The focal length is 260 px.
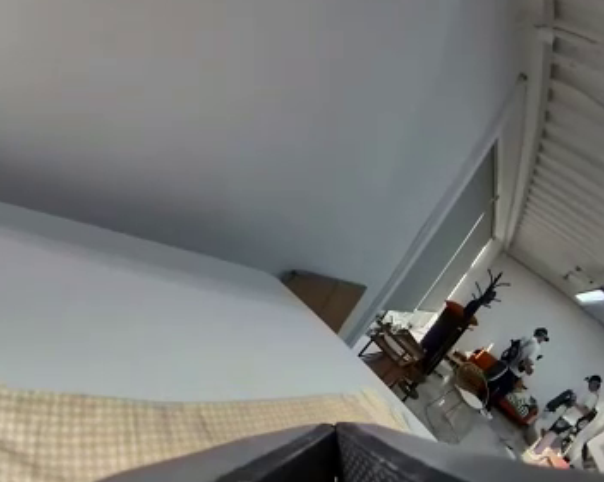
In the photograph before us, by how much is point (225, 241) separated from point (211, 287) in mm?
294

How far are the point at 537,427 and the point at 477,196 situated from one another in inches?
182.98

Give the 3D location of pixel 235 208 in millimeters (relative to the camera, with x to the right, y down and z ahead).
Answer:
(-161, -82, 645)

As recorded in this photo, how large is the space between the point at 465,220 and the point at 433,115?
1958 millimetres

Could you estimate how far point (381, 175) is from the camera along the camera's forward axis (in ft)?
3.105

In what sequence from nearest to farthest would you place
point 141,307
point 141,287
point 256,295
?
point 141,307 < point 141,287 < point 256,295

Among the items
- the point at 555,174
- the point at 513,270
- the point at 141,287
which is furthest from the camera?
the point at 513,270

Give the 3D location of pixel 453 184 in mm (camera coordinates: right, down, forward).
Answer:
(875, -366, 1390)

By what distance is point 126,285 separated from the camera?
281 mm

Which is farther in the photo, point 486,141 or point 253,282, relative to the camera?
point 486,141

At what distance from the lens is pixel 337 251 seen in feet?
3.302

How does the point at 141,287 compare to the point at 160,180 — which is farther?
the point at 160,180

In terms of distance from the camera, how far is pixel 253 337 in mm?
318

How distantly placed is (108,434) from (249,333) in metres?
0.210

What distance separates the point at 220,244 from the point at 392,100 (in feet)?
2.230

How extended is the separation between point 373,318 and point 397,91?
4.137ft

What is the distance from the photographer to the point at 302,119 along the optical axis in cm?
63.9

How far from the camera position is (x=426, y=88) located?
0.839 metres

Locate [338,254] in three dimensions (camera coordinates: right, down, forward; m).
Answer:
(0.146, 0.052, 1.027)

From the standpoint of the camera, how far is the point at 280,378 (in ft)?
0.866

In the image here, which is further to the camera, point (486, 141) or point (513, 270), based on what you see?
point (513, 270)

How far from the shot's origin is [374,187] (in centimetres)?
95.8

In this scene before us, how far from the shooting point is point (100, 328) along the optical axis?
20.2 centimetres
